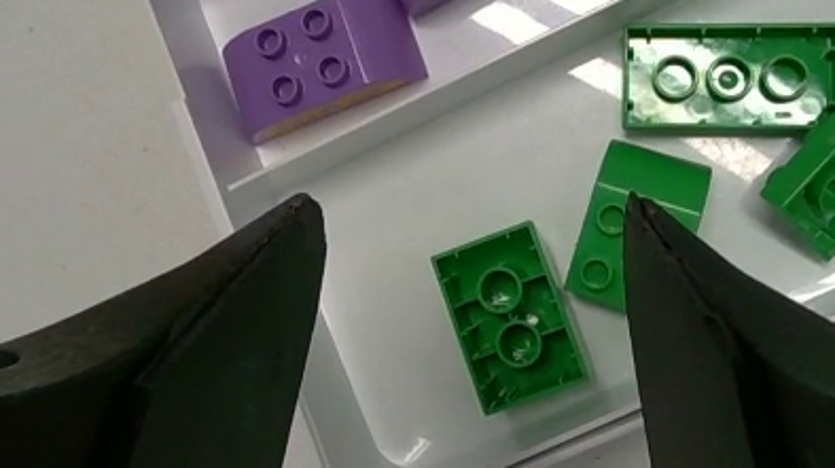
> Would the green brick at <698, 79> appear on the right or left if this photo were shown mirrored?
left
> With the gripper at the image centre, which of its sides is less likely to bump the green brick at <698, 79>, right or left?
left
